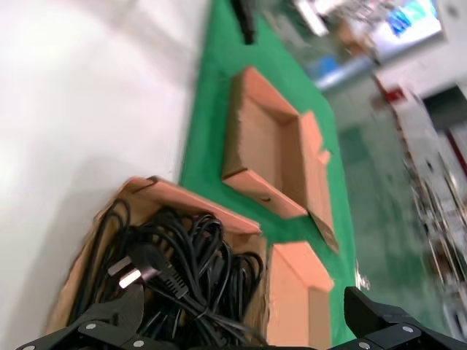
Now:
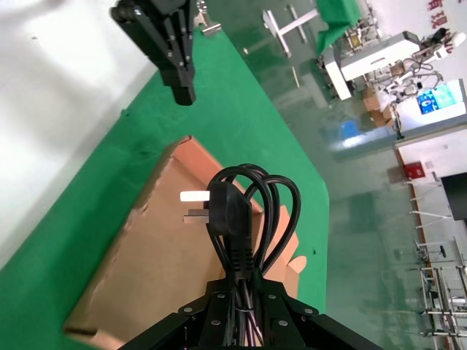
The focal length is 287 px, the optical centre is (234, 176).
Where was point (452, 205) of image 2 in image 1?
[434, 122]
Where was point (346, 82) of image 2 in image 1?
[321, 16]
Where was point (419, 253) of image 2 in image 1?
[409, 173]
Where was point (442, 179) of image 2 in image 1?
[423, 99]
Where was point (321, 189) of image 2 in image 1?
[327, 107]
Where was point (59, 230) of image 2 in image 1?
[201, 128]
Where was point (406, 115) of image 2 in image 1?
[382, 41]
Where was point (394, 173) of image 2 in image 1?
[376, 100]
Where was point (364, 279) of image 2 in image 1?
[363, 200]
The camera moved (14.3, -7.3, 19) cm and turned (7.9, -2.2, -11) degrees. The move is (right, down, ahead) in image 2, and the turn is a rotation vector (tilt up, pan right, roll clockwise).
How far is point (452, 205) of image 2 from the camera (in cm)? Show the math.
In image 1: (434, 122)
Lens distortion: small
With the camera's turn undone = (434, 122) rotated by (-7.9, 2.2, 11) degrees = (452, 202)
Parallax in y = 202 - 205 = -3 px, too small to triangulate
Estimated depth ≈ 503.5 cm
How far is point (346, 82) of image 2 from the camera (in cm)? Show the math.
In image 1: (321, 16)
Lens distortion: small
With the camera's turn undone = (321, 16) rotated by (-7.9, 2.2, 11) degrees = (352, 82)
Parallax in x = 352 - 346 = 6 px, too small to triangulate
Estimated depth ≈ 441.9 cm
